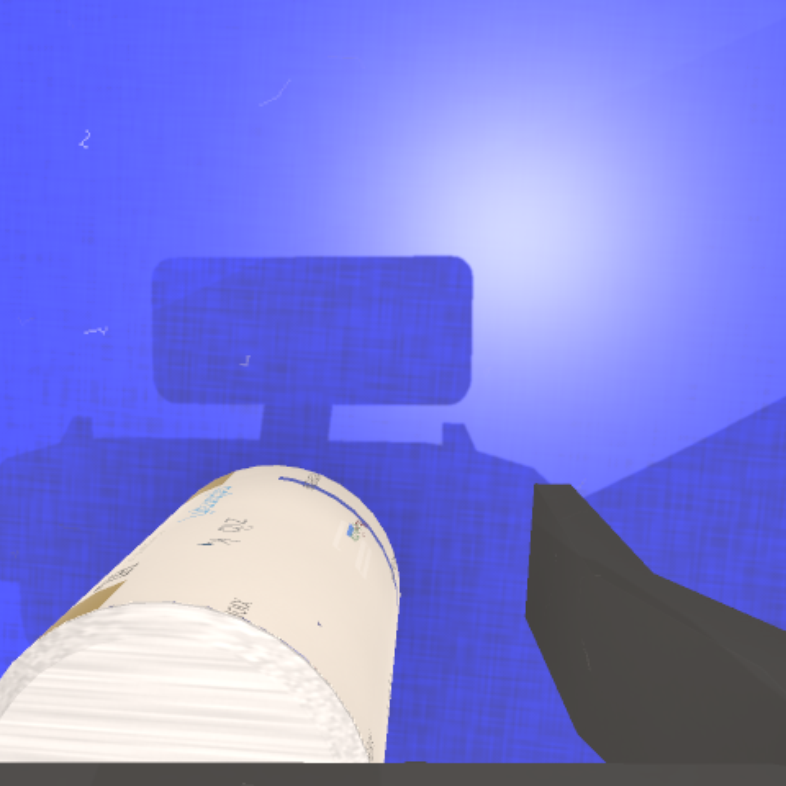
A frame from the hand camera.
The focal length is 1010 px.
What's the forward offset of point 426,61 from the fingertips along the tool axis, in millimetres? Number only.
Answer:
134
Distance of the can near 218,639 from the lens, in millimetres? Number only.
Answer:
151
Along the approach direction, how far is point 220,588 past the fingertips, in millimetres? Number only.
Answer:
17
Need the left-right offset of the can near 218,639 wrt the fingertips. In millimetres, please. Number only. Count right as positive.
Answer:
-3
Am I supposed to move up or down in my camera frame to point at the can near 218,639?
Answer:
down
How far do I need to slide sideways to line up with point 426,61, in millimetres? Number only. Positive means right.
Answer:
+41
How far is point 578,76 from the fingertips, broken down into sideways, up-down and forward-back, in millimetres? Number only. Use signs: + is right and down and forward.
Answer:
(+78, -70, +129)
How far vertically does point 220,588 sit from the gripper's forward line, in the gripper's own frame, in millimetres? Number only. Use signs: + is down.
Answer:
+14
